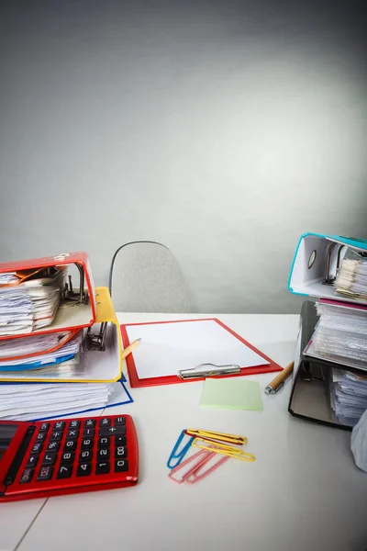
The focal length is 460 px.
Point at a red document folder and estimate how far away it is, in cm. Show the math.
Position in the image: (178, 380)
Edges: (127, 360), (277, 364)
Size in pixels = √((277 − 127)² + (364 − 360)²) = 150 px
Actual size ≈ 21.9 cm
Depth = focal length × actual size / size in pixels = 460 × 21.9 / 150 = 67.2 cm
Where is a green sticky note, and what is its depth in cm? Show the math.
Position in the image: (231, 394)
Edges: (202, 393), (261, 396)
Size in pixels = √((261 − 202)² + (396 − 393)²) = 59 px
Actual size ≈ 8.1 cm
Depth = focal length × actual size / size in pixels = 460 × 8.1 / 59 = 63.2 cm
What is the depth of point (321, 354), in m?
0.564
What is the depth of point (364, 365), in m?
0.546
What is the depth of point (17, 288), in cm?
54.1
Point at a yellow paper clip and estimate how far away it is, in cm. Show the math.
Position in the image: (223, 450)
Edges: (193, 442), (255, 458)
Size in pixels = √((255 − 193)² + (458 − 442)²) = 64 px
Actual size ≈ 7.3 cm
Depth = focal length × actual size / size in pixels = 460 × 7.3 / 64 = 52.5 cm
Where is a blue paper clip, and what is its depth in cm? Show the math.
Position in the image: (181, 453)
Edges: (170, 467), (190, 436)
Size in pixels = √((190 − 170)² + (467 − 436)²) = 37 px
Actual size ≈ 4.1 cm
Depth = focal length × actual size / size in pixels = 460 × 4.1 / 37 = 51.0 cm
